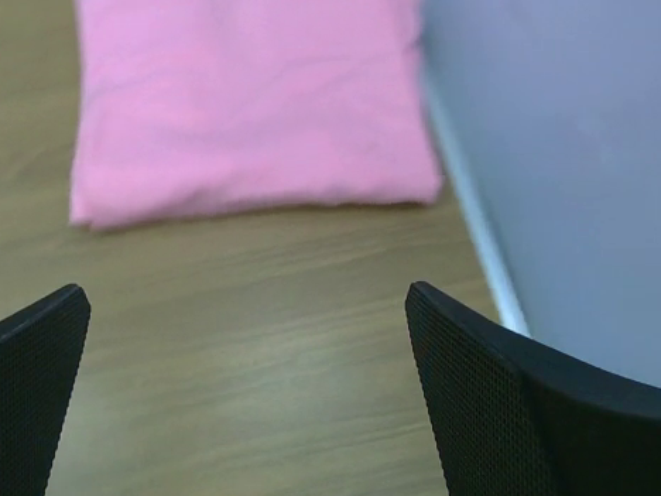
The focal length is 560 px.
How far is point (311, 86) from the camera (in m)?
0.401
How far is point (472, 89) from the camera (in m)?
0.404
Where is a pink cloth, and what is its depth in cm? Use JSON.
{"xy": [253, 93], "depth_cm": 39.8}
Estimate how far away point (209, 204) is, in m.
0.377
